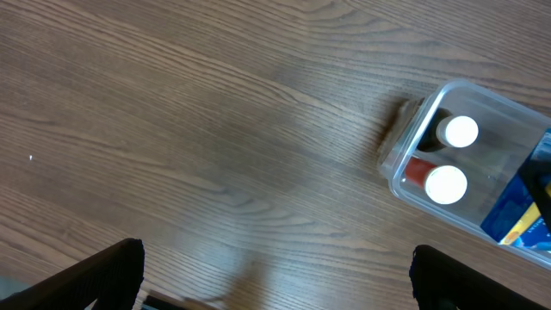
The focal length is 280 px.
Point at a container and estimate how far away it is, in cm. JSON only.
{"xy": [513, 126], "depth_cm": 33.5}
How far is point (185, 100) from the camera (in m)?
0.39
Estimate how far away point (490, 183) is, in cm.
37.1
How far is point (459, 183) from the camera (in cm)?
24.1
